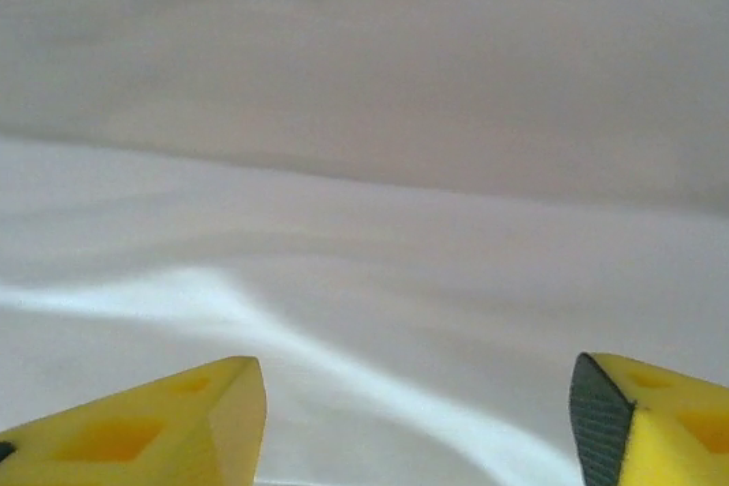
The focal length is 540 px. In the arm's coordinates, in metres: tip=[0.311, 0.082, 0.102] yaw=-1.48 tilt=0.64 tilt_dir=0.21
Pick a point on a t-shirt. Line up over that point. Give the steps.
T-shirt: pixel (417, 303)
Spot straight below the gripper: (442, 332)
Offset right in the image ~ -0.009 m
Offset up in the image ~ 0.010 m
Image right, in the arm's axes = (cos(yaw), sin(yaw)) = (cos(-1.48), sin(-1.48)) = (0.091, -0.996)
Image up, in the arm's axes = (-sin(yaw), cos(yaw)) = (0.996, 0.091)
Move = offset right * image right + offset up * image up = -0.009 * (0.091, -0.996) + 0.010 * (0.996, 0.091) = (0.009, 0.010) m
Target = tip + move = (0.311, 0.082) + (0.009, 0.010) = (0.320, 0.092) m
Length of the move = sqrt(0.009**2 + 0.010**2) = 0.013 m
Lined up before the move (within 0.02 m)? 0.013 < 0.02, so yes
